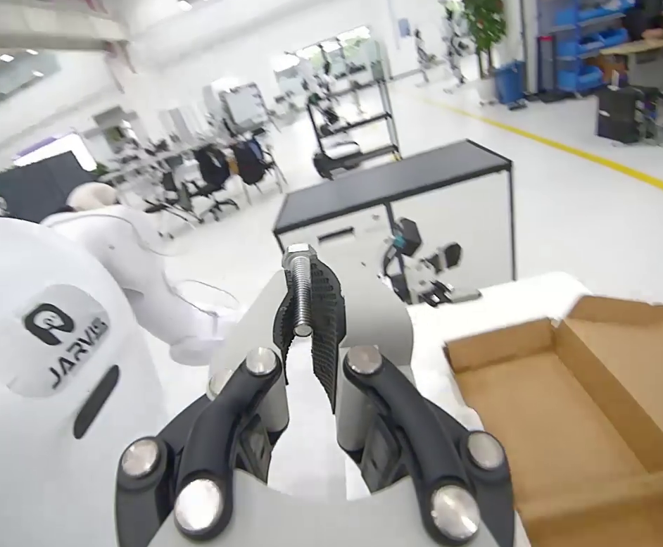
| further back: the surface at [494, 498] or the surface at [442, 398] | the surface at [442, 398] |
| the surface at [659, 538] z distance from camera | 36.6 cm |
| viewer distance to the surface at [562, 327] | 62.9 cm |
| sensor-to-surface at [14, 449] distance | 21.9 cm |
